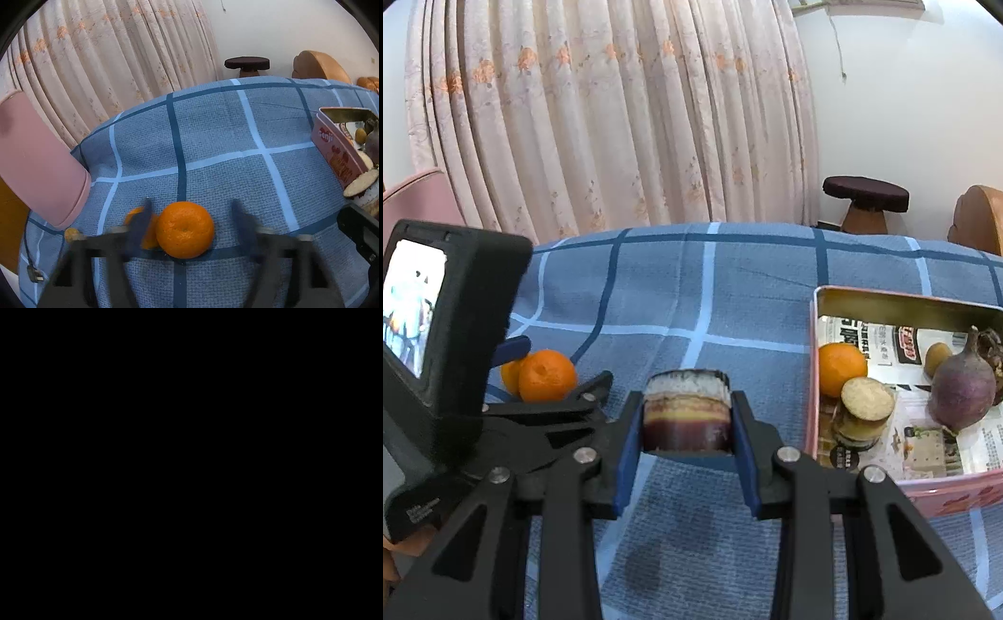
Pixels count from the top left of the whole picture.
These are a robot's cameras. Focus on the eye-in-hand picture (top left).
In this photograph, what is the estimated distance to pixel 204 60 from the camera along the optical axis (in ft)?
5.23

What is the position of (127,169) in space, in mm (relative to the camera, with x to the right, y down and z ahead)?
(-96, 10, 208)

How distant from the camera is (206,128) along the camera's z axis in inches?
7.44

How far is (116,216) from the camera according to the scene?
15.2 centimetres

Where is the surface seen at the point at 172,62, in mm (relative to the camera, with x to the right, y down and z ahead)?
(-169, -949, 1134)

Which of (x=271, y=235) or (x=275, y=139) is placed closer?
(x=271, y=235)

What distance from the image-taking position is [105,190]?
0.615 ft

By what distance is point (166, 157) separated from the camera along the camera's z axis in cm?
19.1

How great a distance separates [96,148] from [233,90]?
24.5 cm

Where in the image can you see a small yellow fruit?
[72, 234]

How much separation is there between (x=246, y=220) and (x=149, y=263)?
0.09m

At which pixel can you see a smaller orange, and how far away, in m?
[150,239], 0.108 m

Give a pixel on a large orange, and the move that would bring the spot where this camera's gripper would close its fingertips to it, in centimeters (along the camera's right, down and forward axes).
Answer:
[185, 233], offset (-0.3, 1.4, -3.8)

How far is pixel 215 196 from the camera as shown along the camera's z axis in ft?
0.47

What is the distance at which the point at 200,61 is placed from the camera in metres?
1.55

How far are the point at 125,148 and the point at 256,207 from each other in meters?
0.19

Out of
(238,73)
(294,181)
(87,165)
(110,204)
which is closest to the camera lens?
(294,181)

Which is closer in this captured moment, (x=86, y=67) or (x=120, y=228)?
(x=120, y=228)

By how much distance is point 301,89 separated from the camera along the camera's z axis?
16.2cm

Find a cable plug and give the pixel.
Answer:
(34,276)

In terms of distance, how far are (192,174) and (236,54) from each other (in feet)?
8.08
